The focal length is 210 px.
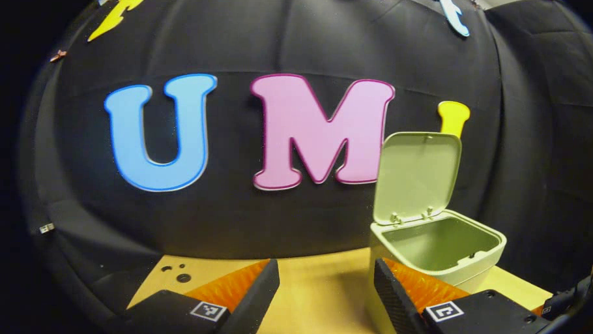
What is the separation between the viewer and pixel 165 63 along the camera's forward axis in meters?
0.38

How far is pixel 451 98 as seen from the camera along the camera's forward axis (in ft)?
1.68

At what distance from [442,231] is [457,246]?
5.9cm

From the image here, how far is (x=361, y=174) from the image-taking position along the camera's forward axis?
515mm

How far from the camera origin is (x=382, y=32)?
432mm

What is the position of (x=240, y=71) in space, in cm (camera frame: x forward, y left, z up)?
(41.8, 13.5, 24.4)

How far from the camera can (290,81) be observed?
440mm

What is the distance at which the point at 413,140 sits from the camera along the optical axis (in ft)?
1.05

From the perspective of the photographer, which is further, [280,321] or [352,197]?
[352,197]

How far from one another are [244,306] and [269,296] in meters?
0.04

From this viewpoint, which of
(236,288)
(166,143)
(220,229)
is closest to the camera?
(236,288)

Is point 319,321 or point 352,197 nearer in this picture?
point 319,321

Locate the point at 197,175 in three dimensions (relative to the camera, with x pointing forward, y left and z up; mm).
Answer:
(464, 240, -23)

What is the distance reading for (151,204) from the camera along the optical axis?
0.47m

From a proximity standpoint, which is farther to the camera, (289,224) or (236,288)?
(289,224)

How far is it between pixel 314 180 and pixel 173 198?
1.229 ft

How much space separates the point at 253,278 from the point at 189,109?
0.44 m

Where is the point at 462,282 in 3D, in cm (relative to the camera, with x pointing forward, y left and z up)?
(17.3, -22.0, -18.4)

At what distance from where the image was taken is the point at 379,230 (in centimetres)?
33.3

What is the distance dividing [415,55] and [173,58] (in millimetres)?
659

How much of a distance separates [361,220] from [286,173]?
0.28 m

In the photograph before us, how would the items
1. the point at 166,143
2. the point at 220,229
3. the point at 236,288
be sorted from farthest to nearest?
the point at 220,229 → the point at 166,143 → the point at 236,288

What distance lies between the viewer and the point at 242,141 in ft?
1.52
